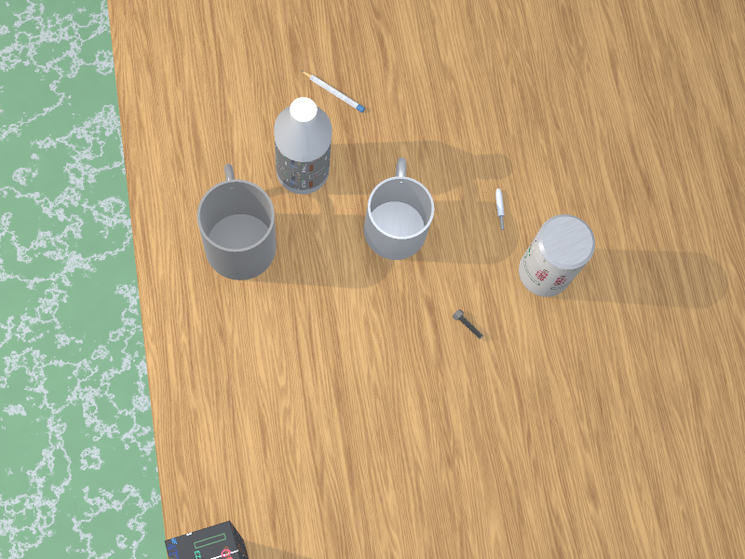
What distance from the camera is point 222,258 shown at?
4.170 feet

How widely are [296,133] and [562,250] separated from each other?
1.072ft

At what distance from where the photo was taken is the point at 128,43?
4.673 ft

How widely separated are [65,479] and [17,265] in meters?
0.445

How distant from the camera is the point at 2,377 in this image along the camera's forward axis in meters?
2.162

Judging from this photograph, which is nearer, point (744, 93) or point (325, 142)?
point (325, 142)

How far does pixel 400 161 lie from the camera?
132.9 cm

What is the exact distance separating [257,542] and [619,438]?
1.453ft

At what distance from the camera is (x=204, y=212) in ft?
4.201

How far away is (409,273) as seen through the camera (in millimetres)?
1360

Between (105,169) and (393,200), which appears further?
(105,169)

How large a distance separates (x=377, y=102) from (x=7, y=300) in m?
1.106

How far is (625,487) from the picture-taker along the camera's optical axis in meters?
1.301

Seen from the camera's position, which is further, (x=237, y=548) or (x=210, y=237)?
(x=210, y=237)

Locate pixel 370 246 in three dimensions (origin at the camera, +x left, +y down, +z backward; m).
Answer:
(0.003, -0.041, -1.363)

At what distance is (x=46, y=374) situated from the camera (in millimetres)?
2170

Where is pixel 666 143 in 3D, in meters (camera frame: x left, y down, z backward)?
(-0.380, -0.177, -1.434)
